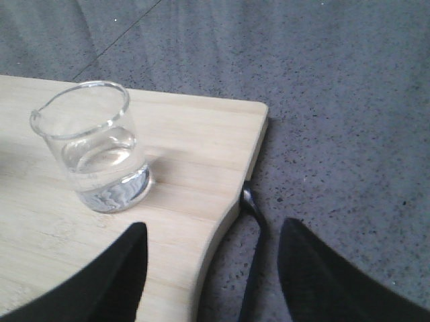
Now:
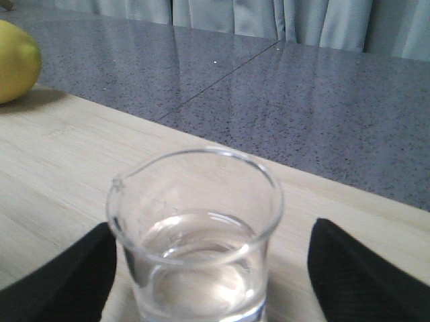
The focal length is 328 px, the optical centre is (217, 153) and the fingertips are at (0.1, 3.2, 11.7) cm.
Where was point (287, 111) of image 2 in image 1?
[179, 52]
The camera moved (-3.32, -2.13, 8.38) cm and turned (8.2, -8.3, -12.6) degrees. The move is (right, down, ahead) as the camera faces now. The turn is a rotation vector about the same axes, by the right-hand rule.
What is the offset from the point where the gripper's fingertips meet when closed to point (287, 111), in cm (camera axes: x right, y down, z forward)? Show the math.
In image 1: (179, 52)
Lens distortion: small
Without the rotation = (179, 52) rotated by (-8.2, 8.3, 12.6) degrees = (244, 101)
Disparity in x = 244 - 287 = -43 px
Pixels from centre = 244 - 217 = 27 px
Depth = (focal length × move right - pixels from centre × move ahead) / disparity = (328 × (-3.32) - 27 × 8.38) / (-43) = (-1088.96 - 226.26) / (-43) = -1315.22 / (-43) = 30.6 cm
Right of the camera = (x - centre x) × depth / focal length = (287 - 217) × 30.6 / 328 = 6.5 cm
Down from the camera = (y - centre y) × depth / focal length = (111 - 153) × 30.6 / 328 = -3.9 cm
Offset = (right, down, depth) - fingertips = (6.5, -3.9, 30.6) - (0.1, 3.2, 11.7) = (6.4, -7.1, 18.9) cm
If I closed now, would that point be between the fingertips? no
